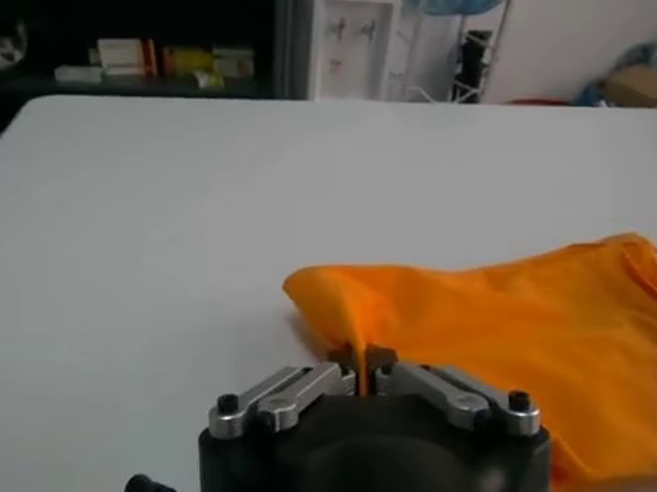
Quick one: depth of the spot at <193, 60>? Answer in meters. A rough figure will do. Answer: 1.61 m, roughly.
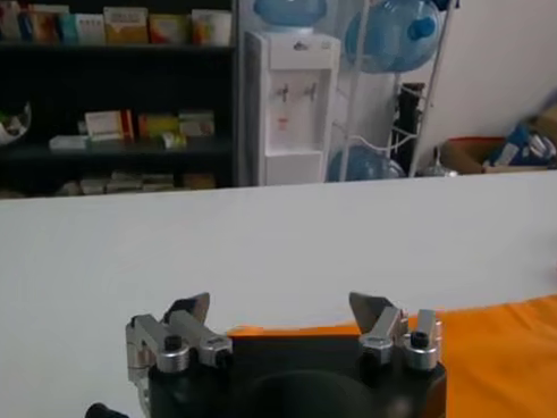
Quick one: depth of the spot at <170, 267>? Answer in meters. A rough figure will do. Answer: 0.35 m, roughly.
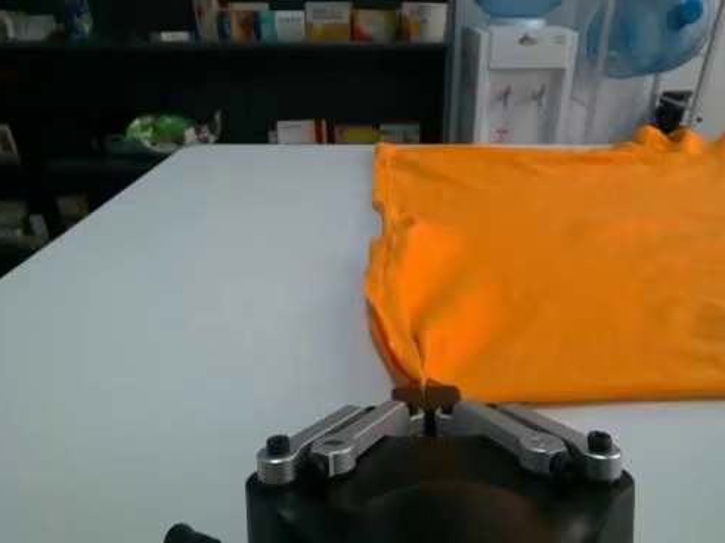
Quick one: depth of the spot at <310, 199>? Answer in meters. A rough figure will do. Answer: 0.48 m, roughly.
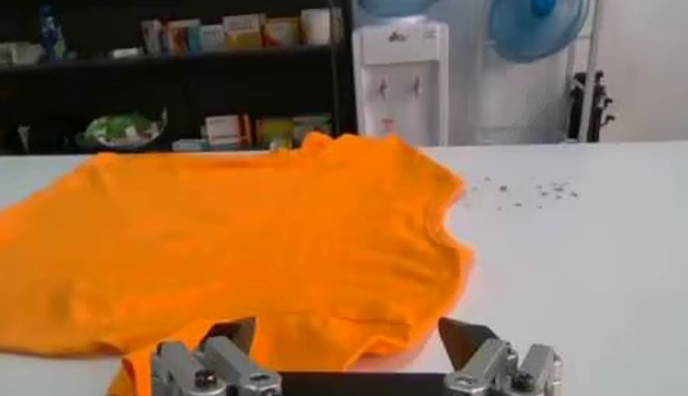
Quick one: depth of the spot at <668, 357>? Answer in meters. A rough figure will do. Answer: 0.29 m, roughly.
